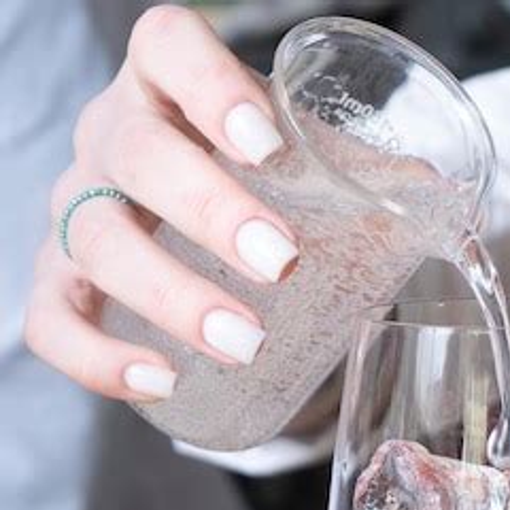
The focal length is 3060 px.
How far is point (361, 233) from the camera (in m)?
0.773
